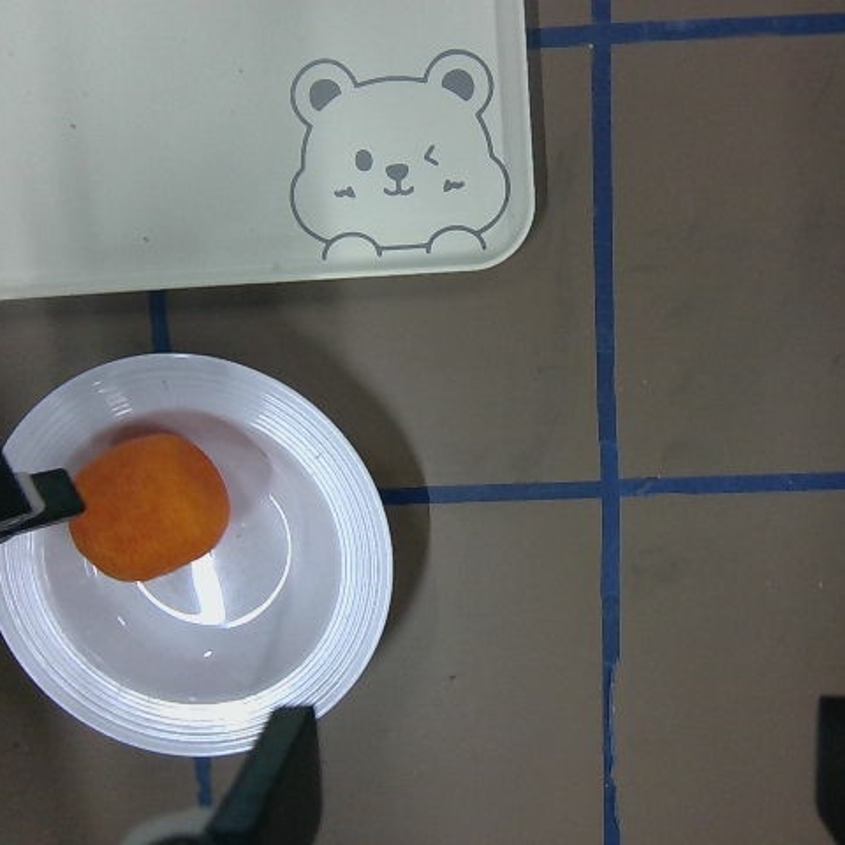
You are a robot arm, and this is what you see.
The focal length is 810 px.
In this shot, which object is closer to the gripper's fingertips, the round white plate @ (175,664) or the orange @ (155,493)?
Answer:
the orange
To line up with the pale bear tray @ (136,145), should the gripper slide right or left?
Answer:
left
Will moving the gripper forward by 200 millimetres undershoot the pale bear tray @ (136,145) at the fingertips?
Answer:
yes
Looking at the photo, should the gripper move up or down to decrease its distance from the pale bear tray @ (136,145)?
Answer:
up
